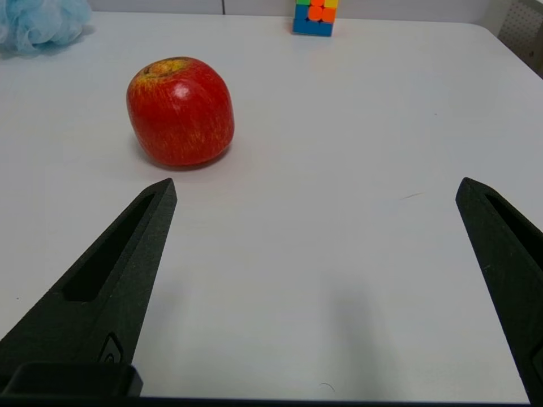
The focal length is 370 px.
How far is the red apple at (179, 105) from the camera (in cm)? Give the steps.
Real size: about 8.1 cm
Edges: (169, 58), (192, 167)
Apparent size = sqrt((192 - 169)^2 + (167 - 58)^2) = 111 px
Distance = focal length * real size / apparent size = 370 * 8.1 / 111 = 27.0 cm
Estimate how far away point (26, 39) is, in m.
0.42
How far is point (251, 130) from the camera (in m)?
0.33
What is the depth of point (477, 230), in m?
0.10
